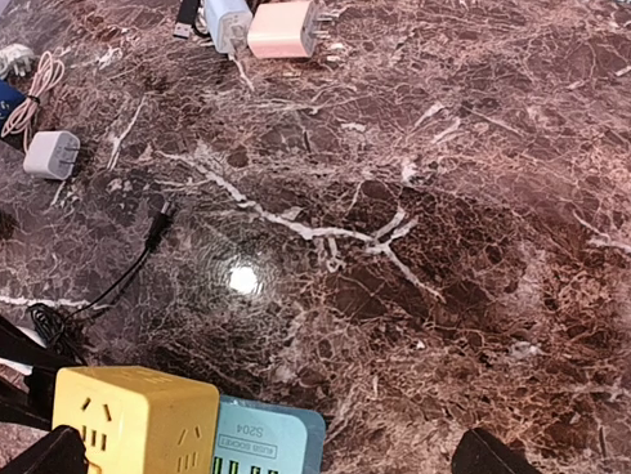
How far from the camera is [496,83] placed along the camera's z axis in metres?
0.254

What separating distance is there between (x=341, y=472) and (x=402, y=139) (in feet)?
0.638

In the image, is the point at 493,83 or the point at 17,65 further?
the point at 17,65

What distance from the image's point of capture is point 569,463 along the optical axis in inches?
7.14

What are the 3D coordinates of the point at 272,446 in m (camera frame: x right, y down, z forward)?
(-0.019, 0.103, 0.200)

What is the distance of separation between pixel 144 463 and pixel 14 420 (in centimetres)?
8.4

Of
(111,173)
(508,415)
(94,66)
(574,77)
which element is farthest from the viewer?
(94,66)

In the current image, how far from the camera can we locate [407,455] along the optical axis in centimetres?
20.8

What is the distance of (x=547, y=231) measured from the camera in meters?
0.221

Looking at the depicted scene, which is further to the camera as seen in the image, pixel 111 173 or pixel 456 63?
pixel 111 173

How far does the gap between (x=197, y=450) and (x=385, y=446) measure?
9.6 cm

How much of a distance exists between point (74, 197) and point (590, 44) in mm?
416

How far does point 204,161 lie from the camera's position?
30.3cm

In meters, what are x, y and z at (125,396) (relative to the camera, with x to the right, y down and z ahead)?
(-0.077, 0.066, 0.162)

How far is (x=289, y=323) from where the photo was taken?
24.9 centimetres

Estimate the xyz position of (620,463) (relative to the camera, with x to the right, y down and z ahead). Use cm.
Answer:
(16.1, 11.5, 17.2)

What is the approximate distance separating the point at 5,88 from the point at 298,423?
46.4cm

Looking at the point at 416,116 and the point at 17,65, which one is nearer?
the point at 416,116

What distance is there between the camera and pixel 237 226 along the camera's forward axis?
10.98 inches

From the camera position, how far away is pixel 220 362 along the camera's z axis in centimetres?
25.4

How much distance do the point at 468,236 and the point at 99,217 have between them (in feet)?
0.881

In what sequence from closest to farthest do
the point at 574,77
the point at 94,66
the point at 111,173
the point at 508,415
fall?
the point at 508,415 → the point at 574,77 → the point at 111,173 → the point at 94,66

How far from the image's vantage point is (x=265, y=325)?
0.253 metres
